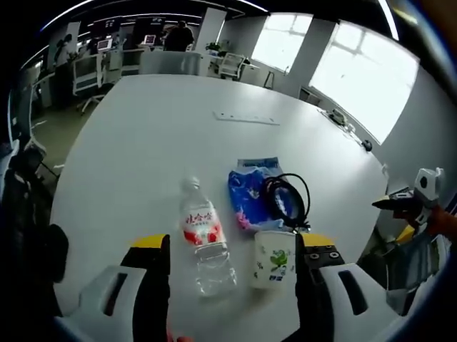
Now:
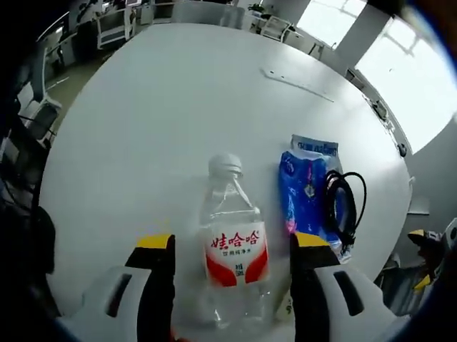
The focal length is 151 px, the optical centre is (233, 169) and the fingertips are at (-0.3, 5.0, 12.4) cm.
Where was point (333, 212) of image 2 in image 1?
[278, 205]
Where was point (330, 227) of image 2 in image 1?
[278, 216]
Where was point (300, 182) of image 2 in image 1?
[247, 190]
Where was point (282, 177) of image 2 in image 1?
[231, 189]
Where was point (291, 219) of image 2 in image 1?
[243, 216]
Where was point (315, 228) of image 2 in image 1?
[264, 218]
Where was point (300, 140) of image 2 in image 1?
[245, 161]
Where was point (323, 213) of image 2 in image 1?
[268, 207]
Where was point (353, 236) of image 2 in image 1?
[305, 221]
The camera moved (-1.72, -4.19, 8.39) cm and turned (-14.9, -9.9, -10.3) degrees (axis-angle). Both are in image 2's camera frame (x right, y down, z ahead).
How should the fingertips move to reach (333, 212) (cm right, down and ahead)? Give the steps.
Same point in image 1: (278, 205)
Lens distortion: too large to triangulate
Depth by eye ≈ 15.5 cm
Right of the camera ≈ 12.8 cm
Down from the camera ≈ 5.4 cm
From the fingertips = (right, down, depth) - fingertips = (12.8, 5.4, 15.5) - (-0.3, 5.0, 12.4) = (13.1, 0.4, 3.1) cm
Between the fingers? no
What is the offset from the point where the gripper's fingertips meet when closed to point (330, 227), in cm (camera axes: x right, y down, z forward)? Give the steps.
Same point in image 1: (278, 216)
Lens distortion: too large to triangulate
Depth by eye ≈ 14.9 cm
Right of the camera ≈ 12.2 cm
Down from the camera ≈ 7.2 cm
From the fingertips = (right, down, depth) - fingertips = (12.2, 7.2, 14.9) - (-0.3, 5.0, 12.4) = (12.5, 2.2, 2.5) cm
Between the fingers? no
